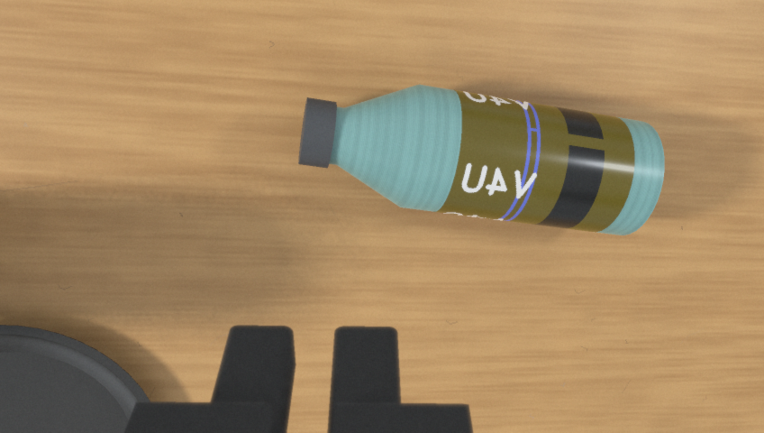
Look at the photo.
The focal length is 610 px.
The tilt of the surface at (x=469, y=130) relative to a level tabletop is 27°.
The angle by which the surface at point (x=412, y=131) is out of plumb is 57°.
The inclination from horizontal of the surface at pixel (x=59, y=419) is 0°.
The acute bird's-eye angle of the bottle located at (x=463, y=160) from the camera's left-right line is 9°.
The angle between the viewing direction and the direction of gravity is 17°.
